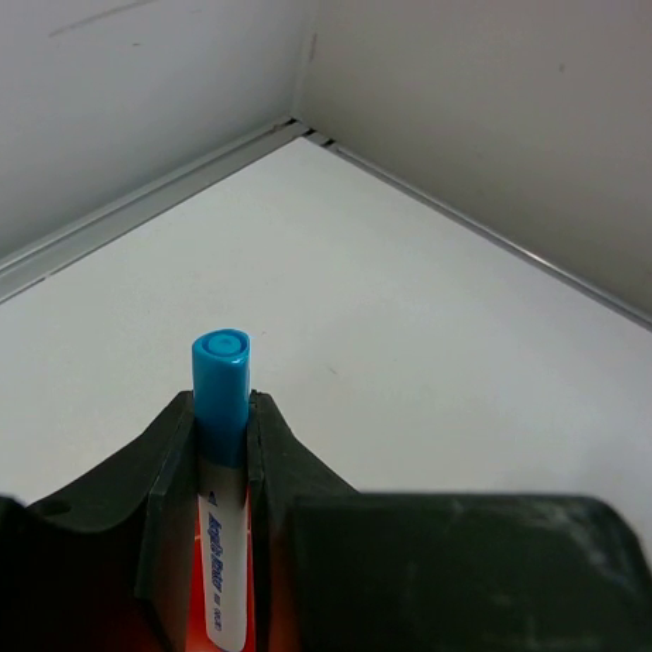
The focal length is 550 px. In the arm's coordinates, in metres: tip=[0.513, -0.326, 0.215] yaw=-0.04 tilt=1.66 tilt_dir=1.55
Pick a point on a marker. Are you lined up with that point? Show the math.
Marker: pixel (219, 352)
Spot straight below the gripper: (183, 638)
Offset right in the picture ~ -0.002 m
Offset up in the picture ~ -0.013 m (measured parallel to the ground, though from here the point appears above the landing spot)
Picture right, in the arm's axes = (cos(yaw), sin(yaw)) = (cos(-0.04), sin(-0.04)) = (0.999, -0.040)
Picture up, in the arm's axes = (-sin(yaw), cos(yaw)) = (0.040, 0.999)
Move = offset right * picture right + offset up * picture up = -0.002 * (0.999, -0.040) + (-0.013) * (0.040, 0.999) = (-0.003, -0.013) m
New position = tip + move = (0.513, -0.326) + (-0.003, -0.013) = (0.510, -0.339) m
Distance to move = sqrt((-0.003)**2 + (-0.013)**2) = 0.013 m
Lined up (within 0.02 m)? 0.013 < 0.02, so yes
